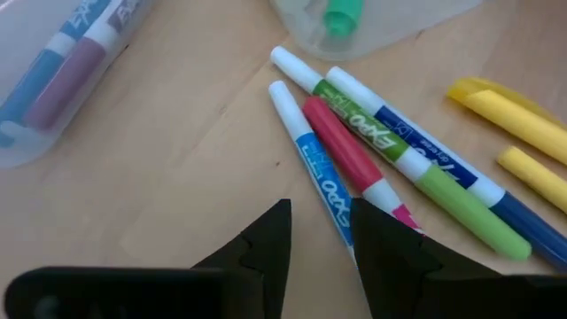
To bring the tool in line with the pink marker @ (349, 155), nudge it right.
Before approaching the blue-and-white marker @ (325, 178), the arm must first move 1 centimetre right and 1 centimetre up.
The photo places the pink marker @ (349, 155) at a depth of 12 centimetres.
